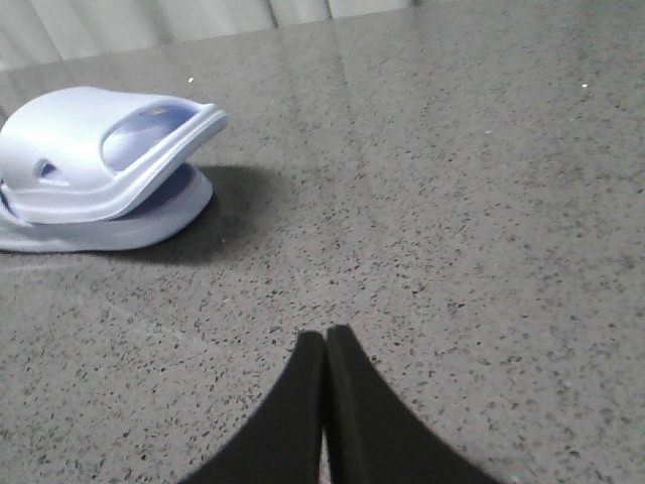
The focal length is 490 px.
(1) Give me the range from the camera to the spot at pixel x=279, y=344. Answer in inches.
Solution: 9.4 inches
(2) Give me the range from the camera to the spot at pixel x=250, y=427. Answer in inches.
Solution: 3.0 inches
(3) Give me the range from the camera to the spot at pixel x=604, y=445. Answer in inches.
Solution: 6.6 inches
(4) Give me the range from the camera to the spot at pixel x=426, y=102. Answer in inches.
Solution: 14.9 inches
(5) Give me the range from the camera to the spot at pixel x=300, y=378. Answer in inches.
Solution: 3.5 inches
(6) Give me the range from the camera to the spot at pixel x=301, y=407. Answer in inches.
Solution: 3.2 inches
